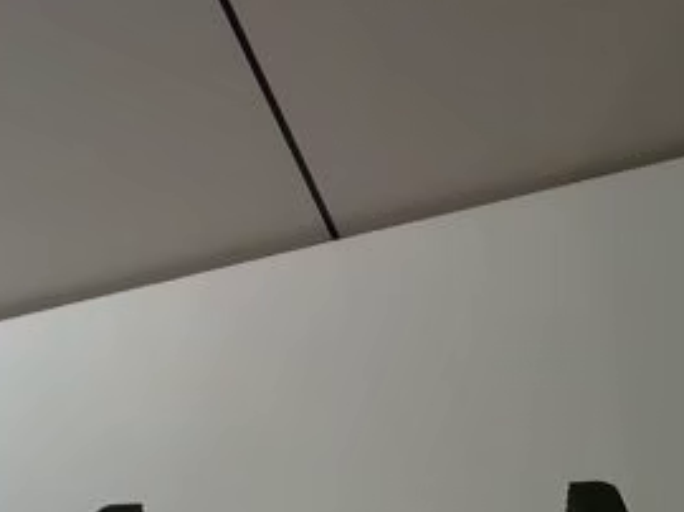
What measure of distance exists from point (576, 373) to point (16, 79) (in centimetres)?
30.8

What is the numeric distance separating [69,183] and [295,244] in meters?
0.130

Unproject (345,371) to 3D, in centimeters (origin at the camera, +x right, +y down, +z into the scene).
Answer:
(0.2, 5.7, 49.2)

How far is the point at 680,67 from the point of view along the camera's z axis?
48.4 cm

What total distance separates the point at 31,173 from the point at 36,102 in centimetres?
4.9

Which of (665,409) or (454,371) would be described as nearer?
(665,409)

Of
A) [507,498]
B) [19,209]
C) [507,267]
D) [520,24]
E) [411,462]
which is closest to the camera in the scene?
[507,498]

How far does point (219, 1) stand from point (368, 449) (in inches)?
8.61

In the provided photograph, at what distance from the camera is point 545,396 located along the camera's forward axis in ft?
1.451

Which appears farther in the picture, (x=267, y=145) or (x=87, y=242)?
(x=87, y=242)

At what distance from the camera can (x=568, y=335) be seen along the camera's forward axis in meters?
0.462

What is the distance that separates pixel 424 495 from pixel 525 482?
0.044 m

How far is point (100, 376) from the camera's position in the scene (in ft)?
1.797

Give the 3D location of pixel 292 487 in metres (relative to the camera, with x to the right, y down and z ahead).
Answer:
(-0.023, 0.106, 0.453)

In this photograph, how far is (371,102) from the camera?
50.5 cm

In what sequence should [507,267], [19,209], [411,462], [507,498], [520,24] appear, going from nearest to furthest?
[507,498] → [411,462] → [520,24] → [507,267] → [19,209]

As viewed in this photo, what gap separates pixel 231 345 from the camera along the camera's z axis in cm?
52.9

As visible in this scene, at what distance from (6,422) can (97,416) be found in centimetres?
6.0

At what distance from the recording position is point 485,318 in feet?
1.594

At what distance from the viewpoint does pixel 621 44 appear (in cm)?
47.7

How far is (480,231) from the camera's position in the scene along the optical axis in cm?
52.7

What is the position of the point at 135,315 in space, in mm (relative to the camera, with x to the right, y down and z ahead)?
(-119, 34, 573)
